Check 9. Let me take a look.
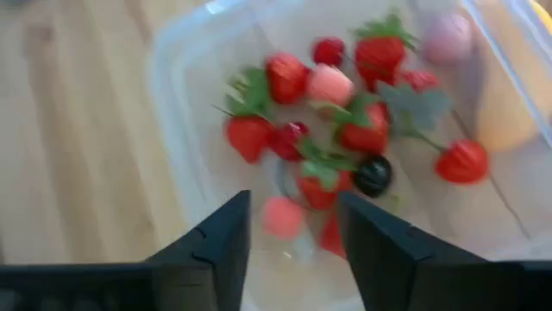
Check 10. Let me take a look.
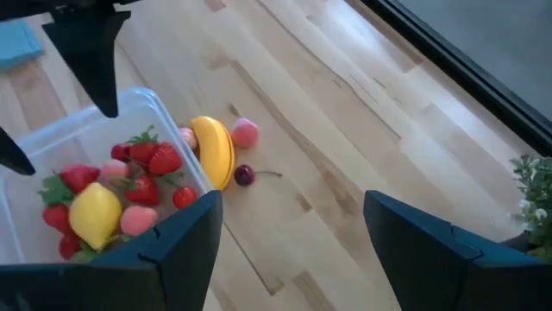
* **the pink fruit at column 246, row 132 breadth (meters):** 0.032
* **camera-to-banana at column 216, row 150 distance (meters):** 0.300
